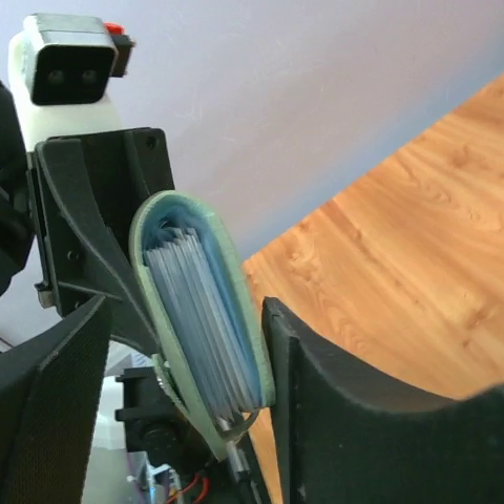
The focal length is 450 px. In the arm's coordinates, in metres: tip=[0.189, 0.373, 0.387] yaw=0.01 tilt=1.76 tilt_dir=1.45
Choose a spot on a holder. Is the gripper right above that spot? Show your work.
Holder: at (154, 284)
Spot straight below the gripper: below the image
Offset right in the image ≈ -0.005 m
Offset up in the image ≈ 0.003 m
Image right, in the arm's axes = (cos(yaw), sin(yaw)) = (cos(0.01), sin(0.01)) = (1.000, 0.010)
Image up, in the arm's axes = (-sin(yaw), cos(yaw)) = (-0.010, 1.000)
Move = offset right × image right + offset up × image up = -0.005 × (1.000, 0.010) + 0.003 × (-0.010, 1.000) = (-0.005, 0.003) m
New position = tip + move = (0.189, 0.373) + (-0.005, 0.003) = (0.184, 0.376) m
Distance to move = √((-0.005)² + 0.003²) = 0.006 m
Lined up (within 0.02 m)? 0.006 < 0.02, so yes
